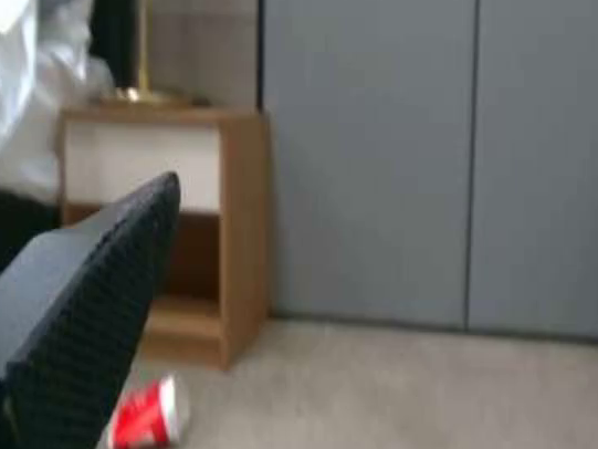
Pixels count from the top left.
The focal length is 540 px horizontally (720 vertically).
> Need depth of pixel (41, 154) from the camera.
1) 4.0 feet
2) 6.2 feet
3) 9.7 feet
1
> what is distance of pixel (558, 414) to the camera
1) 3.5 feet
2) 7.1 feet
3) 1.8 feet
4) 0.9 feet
1
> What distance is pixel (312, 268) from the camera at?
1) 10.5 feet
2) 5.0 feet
2
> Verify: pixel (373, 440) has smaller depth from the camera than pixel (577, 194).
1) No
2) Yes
2
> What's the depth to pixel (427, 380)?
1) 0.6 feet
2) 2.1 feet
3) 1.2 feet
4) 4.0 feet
4
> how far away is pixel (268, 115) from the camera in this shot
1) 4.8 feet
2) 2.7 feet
1
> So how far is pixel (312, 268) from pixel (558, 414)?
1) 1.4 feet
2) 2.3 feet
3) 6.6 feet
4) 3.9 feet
2
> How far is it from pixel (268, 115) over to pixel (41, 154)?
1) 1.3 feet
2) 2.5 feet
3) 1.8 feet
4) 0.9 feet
3
